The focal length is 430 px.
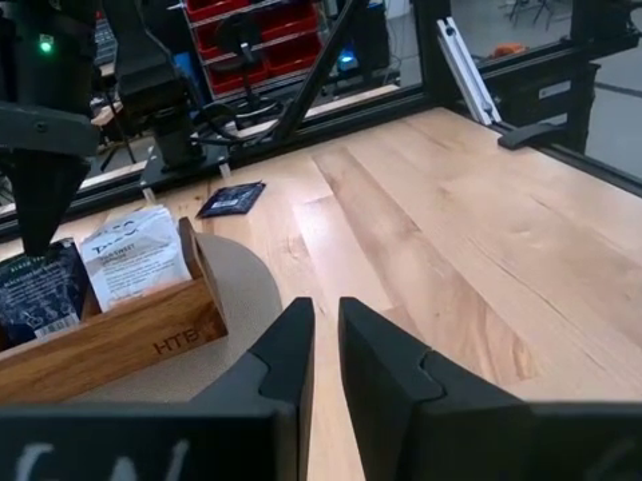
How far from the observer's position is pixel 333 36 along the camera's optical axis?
53.5 centimetres

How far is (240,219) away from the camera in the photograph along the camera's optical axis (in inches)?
17.59

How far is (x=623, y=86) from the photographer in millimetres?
2667

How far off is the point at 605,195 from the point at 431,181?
0.139 m

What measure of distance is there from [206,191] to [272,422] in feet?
1.710

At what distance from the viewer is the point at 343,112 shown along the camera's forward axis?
0.620 meters

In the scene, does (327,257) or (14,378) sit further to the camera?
(327,257)

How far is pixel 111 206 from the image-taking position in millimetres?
567

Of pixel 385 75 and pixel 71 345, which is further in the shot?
pixel 385 75

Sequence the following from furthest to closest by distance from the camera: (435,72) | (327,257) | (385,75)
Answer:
(385,75) > (435,72) > (327,257)

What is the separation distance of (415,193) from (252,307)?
0.193 meters

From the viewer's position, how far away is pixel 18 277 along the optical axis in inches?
11.45

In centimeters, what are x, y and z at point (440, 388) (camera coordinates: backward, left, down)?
(-6.3, -1.7, 2.1)

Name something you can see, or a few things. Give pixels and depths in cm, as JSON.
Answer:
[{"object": "white sachet", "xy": [134, 254], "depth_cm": 28.3}, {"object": "dark packet", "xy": [36, 291], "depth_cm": 29.2}]

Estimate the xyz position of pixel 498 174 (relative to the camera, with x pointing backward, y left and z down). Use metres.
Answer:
(-0.409, -0.161, -0.060)

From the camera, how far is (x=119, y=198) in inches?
22.33

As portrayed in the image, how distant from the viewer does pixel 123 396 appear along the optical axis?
0.267m

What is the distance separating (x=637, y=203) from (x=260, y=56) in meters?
4.058
